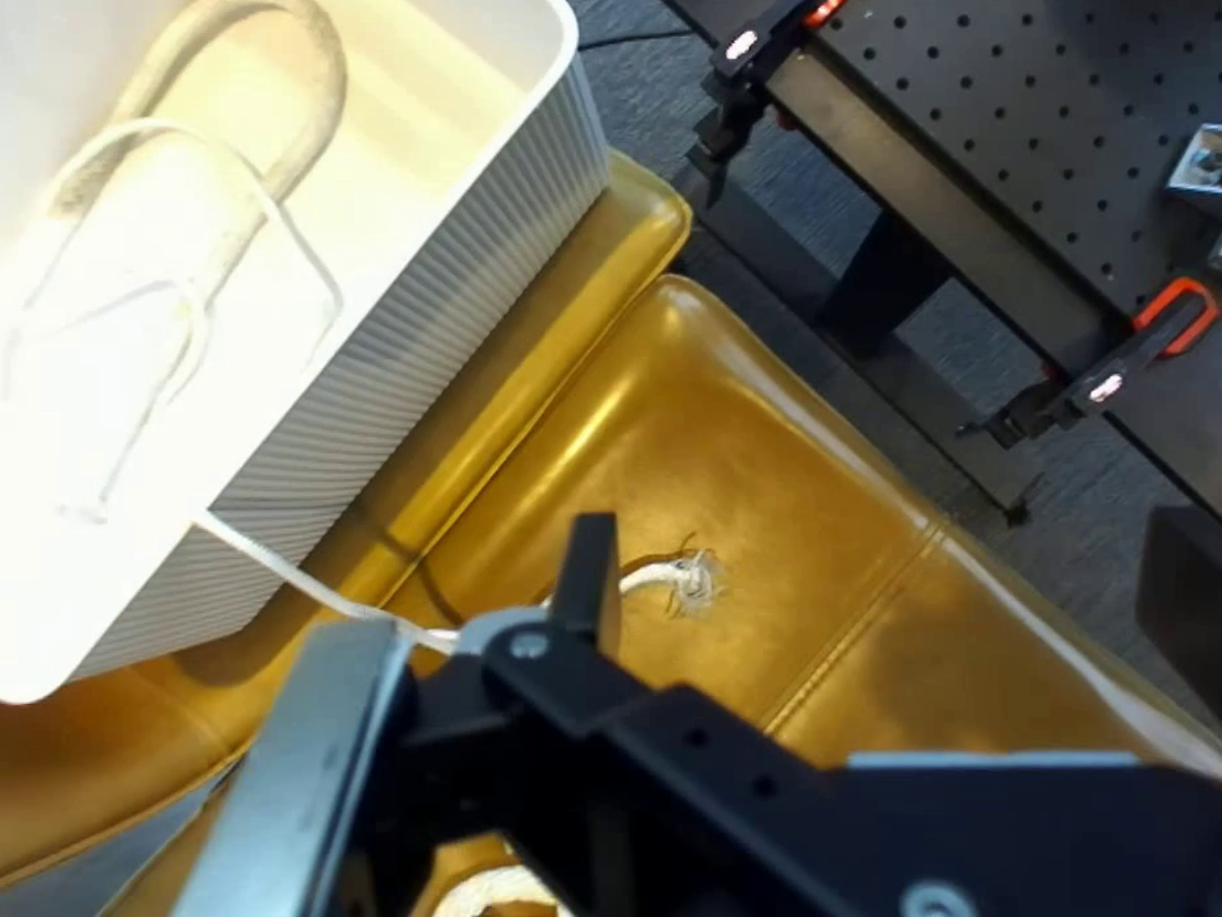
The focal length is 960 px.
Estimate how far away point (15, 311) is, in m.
0.58
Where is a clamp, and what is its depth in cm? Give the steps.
Pixel: (1177, 316)
Edge pixels: (997, 441), (1211, 295)
Apparent size = √((1211 - 997)² + (441 - 295)²) = 259 px
Real size ≈ 14.9 cm
Depth = focal length · real size / apparent size = 960 · 14.9 / 259 = 55.2 cm
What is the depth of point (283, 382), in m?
0.57
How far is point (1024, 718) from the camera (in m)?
0.57
